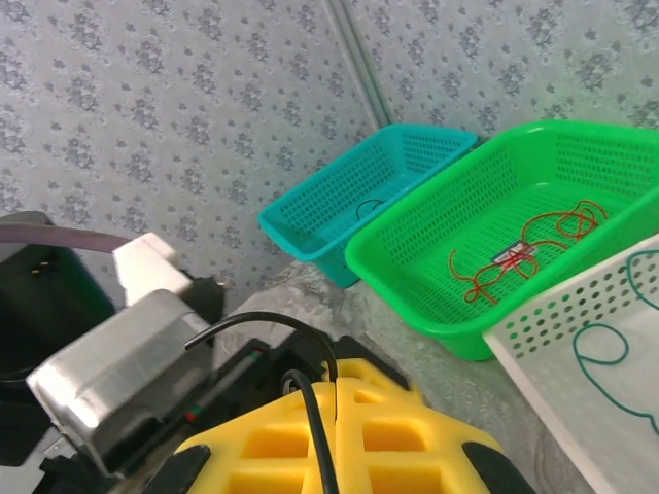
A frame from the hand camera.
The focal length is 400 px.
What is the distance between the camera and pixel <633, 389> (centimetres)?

35.5 centimetres

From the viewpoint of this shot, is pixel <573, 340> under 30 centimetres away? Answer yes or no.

no

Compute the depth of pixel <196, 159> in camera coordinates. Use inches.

27.6 inches

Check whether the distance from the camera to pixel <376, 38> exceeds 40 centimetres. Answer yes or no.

yes

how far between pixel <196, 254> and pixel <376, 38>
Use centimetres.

52.9 centimetres

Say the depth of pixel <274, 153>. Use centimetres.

77.6 centimetres

